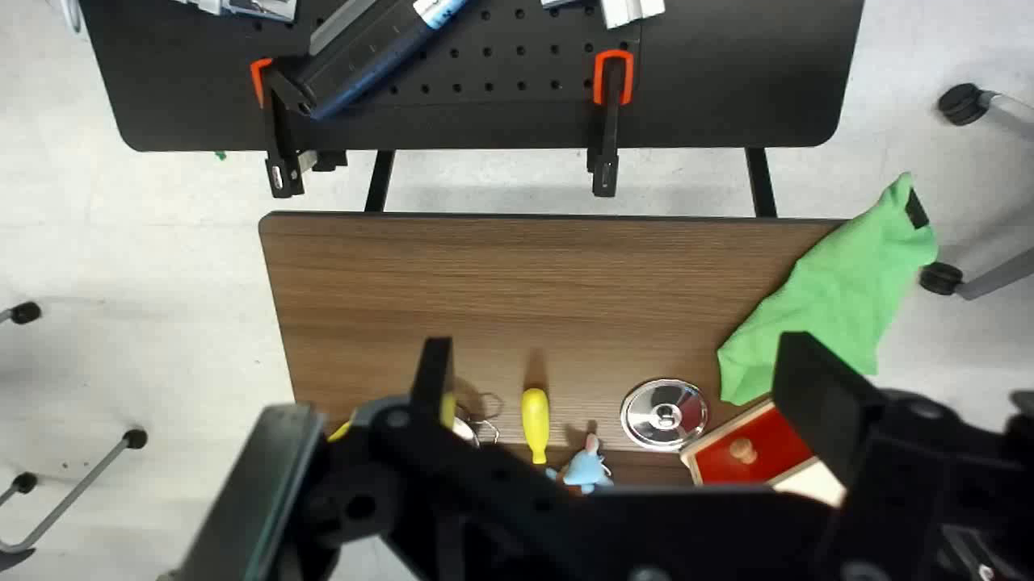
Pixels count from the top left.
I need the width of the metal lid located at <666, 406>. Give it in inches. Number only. 3.8
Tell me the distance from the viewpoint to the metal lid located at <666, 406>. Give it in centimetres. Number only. 66.3
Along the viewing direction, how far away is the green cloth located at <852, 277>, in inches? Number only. 22.1
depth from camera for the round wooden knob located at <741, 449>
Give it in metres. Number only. 0.641
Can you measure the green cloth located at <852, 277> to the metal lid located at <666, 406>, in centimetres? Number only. 23.1
